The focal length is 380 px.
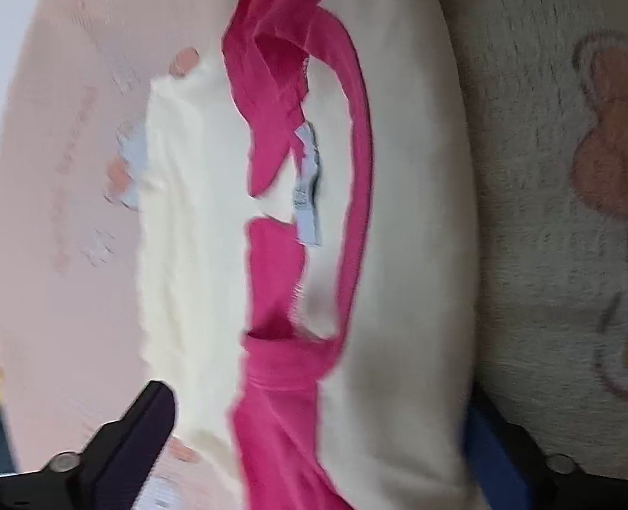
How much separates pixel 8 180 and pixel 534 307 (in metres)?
0.752

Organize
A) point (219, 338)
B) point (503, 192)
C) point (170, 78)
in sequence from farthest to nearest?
1. point (170, 78)
2. point (219, 338)
3. point (503, 192)

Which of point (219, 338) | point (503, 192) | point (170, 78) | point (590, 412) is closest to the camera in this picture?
point (590, 412)

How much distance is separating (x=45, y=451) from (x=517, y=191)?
2.427 ft

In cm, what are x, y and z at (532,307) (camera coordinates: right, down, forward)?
(5.9, 1.4, 8.8)

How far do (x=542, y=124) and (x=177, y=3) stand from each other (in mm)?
622

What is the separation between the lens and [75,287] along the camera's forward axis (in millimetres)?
500

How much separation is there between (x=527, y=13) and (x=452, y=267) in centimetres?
8.2

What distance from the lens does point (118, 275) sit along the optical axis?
0.506 meters

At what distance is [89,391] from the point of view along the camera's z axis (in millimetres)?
480

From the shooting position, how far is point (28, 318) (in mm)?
485

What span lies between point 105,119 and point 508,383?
25.08 inches

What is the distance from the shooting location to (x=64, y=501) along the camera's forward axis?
4.8 centimetres

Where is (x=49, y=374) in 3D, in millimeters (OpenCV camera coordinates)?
(-435, 191, 479)

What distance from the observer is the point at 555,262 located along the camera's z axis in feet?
0.271

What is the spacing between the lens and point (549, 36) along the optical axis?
0.250 feet

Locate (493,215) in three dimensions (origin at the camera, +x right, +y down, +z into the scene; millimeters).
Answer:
(52, -12, 100)

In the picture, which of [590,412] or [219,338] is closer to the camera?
[590,412]

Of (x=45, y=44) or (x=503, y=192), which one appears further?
(x=45, y=44)

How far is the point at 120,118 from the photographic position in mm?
517

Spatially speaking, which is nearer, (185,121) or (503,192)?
(503,192)

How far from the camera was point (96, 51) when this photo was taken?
508mm

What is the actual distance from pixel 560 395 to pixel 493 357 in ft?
0.080
